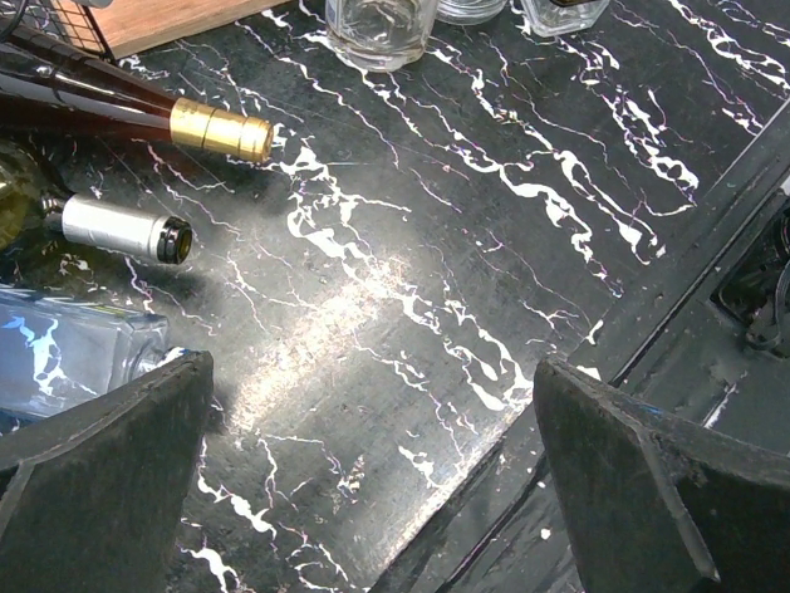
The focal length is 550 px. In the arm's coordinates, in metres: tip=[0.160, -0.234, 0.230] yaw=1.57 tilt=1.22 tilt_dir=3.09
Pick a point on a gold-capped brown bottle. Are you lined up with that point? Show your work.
Gold-capped brown bottle: at (39, 86)
Spot straight below the gripper: (335, 440)
Gap right in the picture: about -0.196 m
Gap up in the picture: about 0.210 m
Picture right, in the arm's axes = (cos(yaw), sin(yaw)) = (cos(1.57), sin(1.57)) = (0.001, 1.000)
Picture up, in the arm's axes = (-sin(yaw), cos(yaw)) = (-1.000, 0.001)
Move = gap right * picture right + gap up * picture up = -0.196 * (0.001, 1.000) + 0.210 * (-1.000, 0.001) = (-0.210, -0.196) m
New position = tip + move = (0.160, -0.234) + (-0.210, -0.196) = (-0.050, -0.430) m
Length of the move = sqrt((-0.210)^2 + (-0.196)^2) = 0.287 m
Lined up (within 0.02 m)? 0.287 >= 0.02, so no
